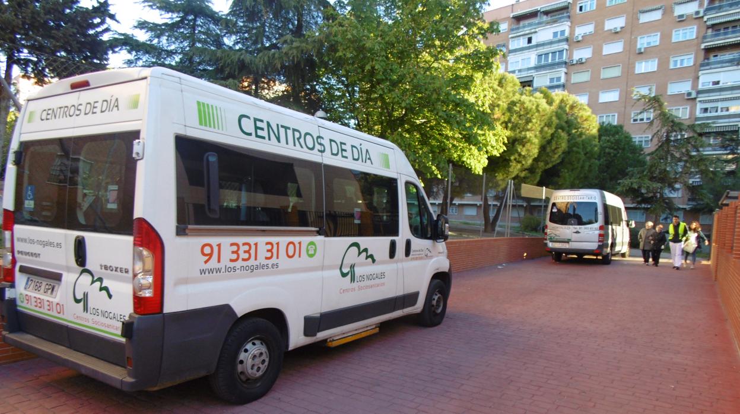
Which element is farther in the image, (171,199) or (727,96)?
(727,96)

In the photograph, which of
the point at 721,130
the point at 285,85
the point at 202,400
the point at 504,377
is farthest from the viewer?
the point at 721,130

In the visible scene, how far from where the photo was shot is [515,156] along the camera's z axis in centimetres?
2097

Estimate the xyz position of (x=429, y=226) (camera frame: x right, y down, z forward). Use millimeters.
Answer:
(818, 271, 6367)

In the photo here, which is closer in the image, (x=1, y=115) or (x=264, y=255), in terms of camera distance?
(x=264, y=255)

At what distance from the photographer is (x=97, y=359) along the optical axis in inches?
131

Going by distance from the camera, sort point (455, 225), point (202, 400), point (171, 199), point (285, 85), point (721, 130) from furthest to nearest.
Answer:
1. point (721, 130)
2. point (455, 225)
3. point (285, 85)
4. point (202, 400)
5. point (171, 199)

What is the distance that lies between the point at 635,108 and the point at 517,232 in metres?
30.0

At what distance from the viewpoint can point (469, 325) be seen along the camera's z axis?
686 cm

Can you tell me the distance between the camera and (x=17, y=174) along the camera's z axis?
4008 millimetres

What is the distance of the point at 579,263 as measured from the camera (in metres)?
17.2

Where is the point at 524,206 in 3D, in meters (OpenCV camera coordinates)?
(12.26, -0.02, 36.91)

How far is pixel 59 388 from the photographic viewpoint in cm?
389

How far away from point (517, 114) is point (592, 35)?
114 feet

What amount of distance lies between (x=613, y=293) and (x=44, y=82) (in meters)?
14.8

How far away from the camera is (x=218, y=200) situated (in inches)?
138

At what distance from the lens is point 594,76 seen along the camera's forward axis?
4825cm

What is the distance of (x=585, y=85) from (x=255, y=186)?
52.2 metres

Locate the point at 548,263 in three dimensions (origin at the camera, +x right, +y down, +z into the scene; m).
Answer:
(6.48, 2.03, 16.92)

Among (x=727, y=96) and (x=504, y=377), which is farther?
(x=727, y=96)

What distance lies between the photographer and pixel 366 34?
10.2 meters

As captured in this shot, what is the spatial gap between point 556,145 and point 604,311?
16396mm

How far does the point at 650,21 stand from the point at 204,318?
5387 cm
